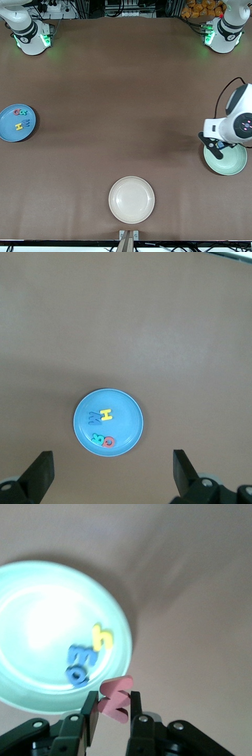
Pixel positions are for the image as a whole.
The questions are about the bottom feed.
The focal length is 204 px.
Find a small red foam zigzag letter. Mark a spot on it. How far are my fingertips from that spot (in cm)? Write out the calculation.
Where the fingertips would meet: at (113, 709), depth: about 16.4 cm
Small red foam zigzag letter: at (115, 698), depth: about 14.9 cm
Ahead = object depth - fingertip depth = 14.9 - 16.4 = -1.5 cm
Right of the fingertips: about 0.2 cm
Down from the fingertips: about -1.3 cm
Total distance = sqrt(ahead^2 + right^2 + down^2) = sqrt((-1.5)^2 + 0.2^2 + (-1.3)^2) = 2.0 cm
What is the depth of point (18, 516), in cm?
20.5
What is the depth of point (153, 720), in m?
0.12
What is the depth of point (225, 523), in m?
0.22
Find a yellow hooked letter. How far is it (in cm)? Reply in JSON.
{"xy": [101, 638], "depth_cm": 25.6}
